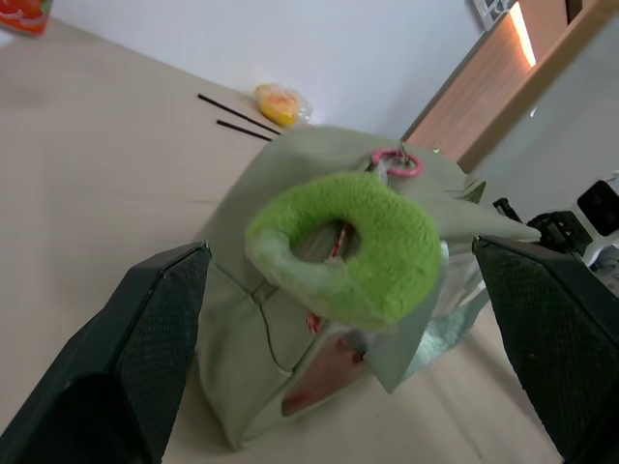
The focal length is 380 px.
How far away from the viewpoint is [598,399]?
0.197ft

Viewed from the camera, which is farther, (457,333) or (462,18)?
(462,18)

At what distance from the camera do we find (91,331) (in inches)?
2.43

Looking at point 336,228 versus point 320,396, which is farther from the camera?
point 320,396

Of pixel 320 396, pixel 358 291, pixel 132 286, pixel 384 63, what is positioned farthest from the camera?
pixel 384 63

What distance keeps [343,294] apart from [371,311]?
1.0 centimetres

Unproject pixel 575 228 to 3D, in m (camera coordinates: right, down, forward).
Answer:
(0.238, -0.003, 0.340)

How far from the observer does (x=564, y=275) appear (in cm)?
7.1

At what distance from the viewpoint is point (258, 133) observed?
61.3 cm

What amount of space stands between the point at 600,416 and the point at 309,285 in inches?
3.12

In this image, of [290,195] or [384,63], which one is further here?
[384,63]

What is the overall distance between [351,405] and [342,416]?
0.015m

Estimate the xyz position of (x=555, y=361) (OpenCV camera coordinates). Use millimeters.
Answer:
(44, 24, 69)

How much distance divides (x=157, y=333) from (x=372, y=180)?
9.2cm

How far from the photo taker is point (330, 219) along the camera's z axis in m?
0.140

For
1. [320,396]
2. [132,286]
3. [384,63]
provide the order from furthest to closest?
[384,63]
[320,396]
[132,286]

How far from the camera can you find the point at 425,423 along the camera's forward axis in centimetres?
28.7

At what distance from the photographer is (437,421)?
0.983 ft

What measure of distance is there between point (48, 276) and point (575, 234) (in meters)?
0.402

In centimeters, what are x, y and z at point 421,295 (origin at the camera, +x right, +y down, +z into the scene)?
(3.5, 2.0, 12.1)

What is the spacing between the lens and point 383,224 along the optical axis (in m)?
0.126

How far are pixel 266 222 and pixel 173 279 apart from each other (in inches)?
2.55

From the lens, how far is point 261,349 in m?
0.160
